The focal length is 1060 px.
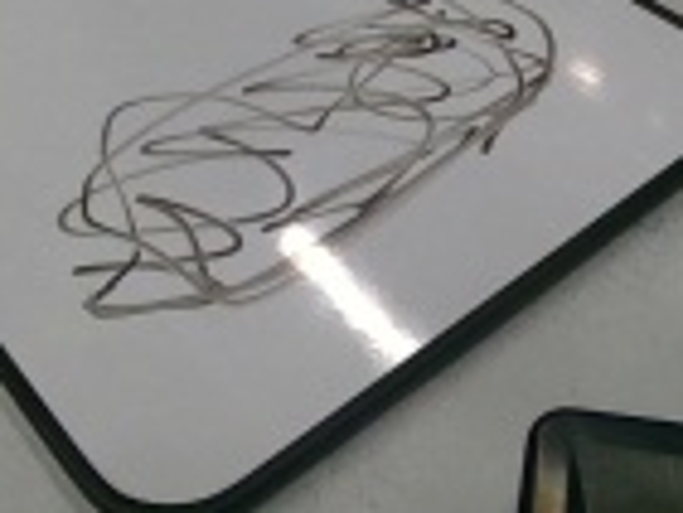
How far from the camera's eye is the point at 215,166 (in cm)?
21.6

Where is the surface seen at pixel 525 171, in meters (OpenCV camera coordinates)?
(0.036, -0.017, 0.209)

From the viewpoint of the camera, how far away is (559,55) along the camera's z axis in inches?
9.03

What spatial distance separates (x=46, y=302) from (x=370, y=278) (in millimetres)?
61

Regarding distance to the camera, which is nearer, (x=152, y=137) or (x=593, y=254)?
(x=593, y=254)

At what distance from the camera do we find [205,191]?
0.695 ft

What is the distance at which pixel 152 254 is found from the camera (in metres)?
0.20

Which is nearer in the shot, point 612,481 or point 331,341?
point 612,481

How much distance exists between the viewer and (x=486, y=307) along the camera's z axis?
0.618ft

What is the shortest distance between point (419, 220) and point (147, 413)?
63 millimetres

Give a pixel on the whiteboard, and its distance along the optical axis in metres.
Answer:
[26,50], 0.247 metres

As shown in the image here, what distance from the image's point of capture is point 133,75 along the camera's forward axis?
237 mm

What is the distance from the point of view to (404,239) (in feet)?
0.65

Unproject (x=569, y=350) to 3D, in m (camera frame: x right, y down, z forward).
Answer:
(0.040, 0.016, 0.186)

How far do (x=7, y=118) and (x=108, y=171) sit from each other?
0.03m

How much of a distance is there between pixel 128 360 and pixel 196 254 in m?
0.03

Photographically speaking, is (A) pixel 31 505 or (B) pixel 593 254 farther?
(B) pixel 593 254

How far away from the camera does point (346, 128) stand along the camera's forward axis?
0.721ft

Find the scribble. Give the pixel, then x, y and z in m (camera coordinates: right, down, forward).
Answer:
[307,147], at (-0.007, -0.023, 0.217)
